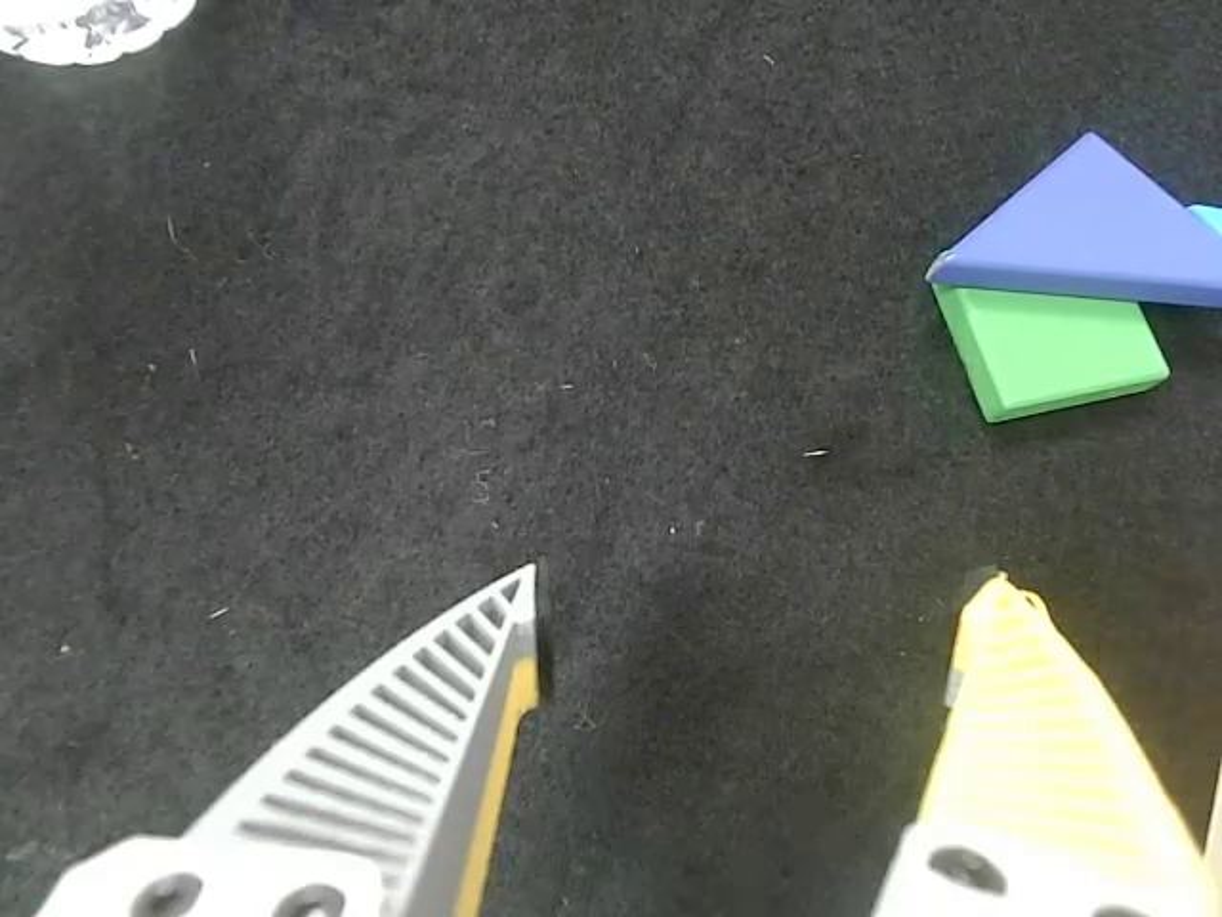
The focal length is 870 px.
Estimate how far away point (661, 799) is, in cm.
15.0
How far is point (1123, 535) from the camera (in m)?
0.165
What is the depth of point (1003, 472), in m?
0.168
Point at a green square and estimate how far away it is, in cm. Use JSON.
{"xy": [1054, 348], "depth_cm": 16.6}
